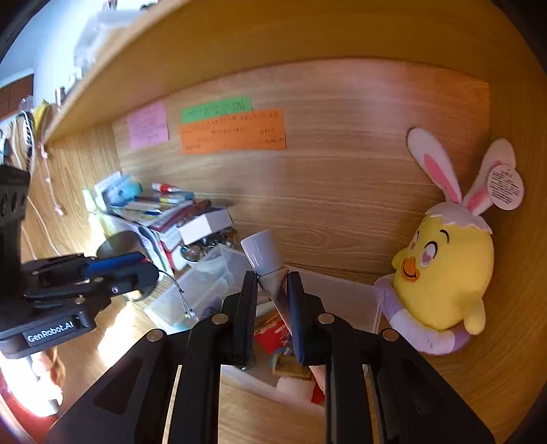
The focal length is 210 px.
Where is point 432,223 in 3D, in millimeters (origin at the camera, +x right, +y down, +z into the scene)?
(188, -4, 190)

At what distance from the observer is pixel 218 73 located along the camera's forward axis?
24.4cm

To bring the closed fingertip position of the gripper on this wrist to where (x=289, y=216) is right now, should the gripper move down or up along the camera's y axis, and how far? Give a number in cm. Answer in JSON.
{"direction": "up", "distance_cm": 5.5}

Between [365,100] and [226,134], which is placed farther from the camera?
[226,134]

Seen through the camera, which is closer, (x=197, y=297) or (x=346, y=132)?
(x=346, y=132)

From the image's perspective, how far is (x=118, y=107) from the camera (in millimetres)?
279

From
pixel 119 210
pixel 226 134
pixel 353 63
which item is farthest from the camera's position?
pixel 119 210

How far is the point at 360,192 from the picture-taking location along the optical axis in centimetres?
29.1

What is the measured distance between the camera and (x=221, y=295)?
342mm

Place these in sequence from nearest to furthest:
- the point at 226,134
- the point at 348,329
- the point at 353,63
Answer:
the point at 348,329 < the point at 353,63 < the point at 226,134

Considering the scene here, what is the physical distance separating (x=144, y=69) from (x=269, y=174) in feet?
0.802

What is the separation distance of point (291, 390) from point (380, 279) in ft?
0.625

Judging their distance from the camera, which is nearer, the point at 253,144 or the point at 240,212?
the point at 253,144

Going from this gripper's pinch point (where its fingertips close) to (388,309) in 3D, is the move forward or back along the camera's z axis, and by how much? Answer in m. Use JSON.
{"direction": "forward", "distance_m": 0.070}

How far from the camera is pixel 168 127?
1.160ft

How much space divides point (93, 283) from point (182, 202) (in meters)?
0.302

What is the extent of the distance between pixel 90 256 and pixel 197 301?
0.200 m

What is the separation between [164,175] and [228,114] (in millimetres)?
220

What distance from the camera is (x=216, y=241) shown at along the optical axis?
376 mm

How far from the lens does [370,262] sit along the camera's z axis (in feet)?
1.113

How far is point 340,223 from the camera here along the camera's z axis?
1.078 feet

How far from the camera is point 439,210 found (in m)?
0.191

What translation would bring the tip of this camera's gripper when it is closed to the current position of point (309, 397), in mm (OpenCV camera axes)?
(40, 140, 33)

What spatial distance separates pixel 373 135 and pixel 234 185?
0.246 m

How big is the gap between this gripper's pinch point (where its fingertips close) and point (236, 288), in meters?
0.241

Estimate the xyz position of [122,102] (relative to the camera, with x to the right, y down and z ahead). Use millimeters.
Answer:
(-264, -223, 261)

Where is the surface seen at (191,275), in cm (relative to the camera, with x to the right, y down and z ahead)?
(-11.4, 7.2, 28.8)
